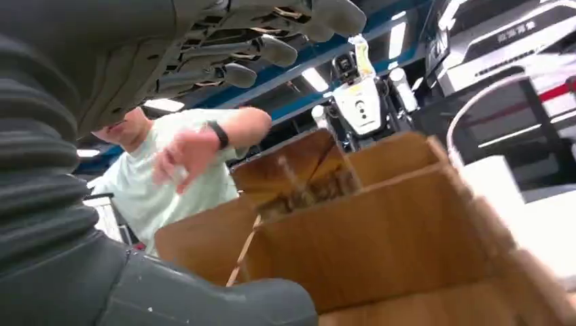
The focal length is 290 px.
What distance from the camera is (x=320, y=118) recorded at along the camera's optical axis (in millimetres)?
2364

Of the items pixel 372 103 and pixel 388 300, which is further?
pixel 372 103

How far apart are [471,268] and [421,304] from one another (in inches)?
0.99

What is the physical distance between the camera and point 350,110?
2214 mm

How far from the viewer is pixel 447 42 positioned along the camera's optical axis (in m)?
5.03

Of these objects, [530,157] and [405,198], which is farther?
[530,157]

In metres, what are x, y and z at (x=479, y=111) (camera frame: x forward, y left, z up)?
(1.267, -0.808, 0.246)

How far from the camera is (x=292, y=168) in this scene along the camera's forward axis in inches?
5.15

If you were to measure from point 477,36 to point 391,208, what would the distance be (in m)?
6.22

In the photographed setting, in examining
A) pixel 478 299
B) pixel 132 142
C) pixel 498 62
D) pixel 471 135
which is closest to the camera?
pixel 478 299

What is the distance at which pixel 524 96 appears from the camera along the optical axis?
1.15 m

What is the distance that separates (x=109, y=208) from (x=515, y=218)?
710 mm

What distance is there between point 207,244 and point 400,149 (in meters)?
0.13

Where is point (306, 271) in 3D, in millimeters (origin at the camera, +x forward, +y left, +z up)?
(138, -5, -49)

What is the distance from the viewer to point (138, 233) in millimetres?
919

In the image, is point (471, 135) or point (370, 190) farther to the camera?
point (471, 135)

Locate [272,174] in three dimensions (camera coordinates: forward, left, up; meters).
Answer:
(0.133, 0.010, -0.003)

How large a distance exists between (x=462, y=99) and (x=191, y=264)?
144.6 centimetres

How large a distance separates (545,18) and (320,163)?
6.68 metres

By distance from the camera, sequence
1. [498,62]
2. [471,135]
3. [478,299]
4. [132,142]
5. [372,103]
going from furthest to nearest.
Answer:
[498,62] → [372,103] → [471,135] → [132,142] → [478,299]

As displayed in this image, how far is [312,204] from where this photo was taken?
5.39 inches

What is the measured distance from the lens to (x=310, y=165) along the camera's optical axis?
0.13 m

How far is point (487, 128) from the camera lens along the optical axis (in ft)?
4.08
